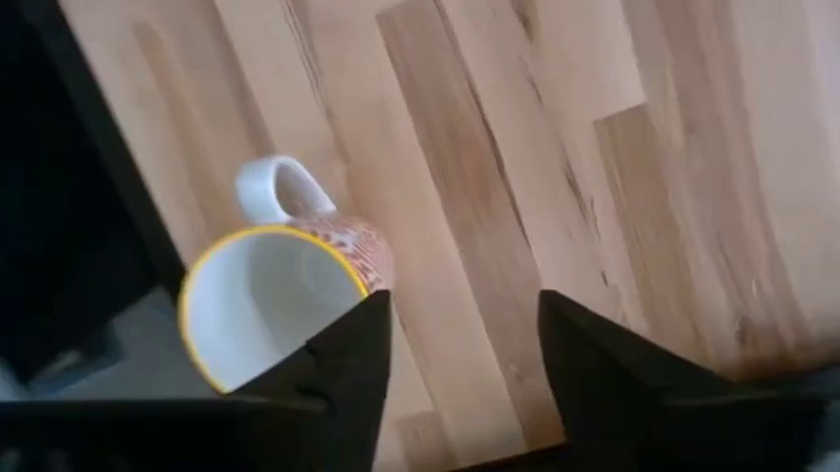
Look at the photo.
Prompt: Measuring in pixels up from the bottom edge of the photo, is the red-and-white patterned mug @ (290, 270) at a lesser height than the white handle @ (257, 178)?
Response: yes

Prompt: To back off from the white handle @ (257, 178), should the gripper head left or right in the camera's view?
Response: right

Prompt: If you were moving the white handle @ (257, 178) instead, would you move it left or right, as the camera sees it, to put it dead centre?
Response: right

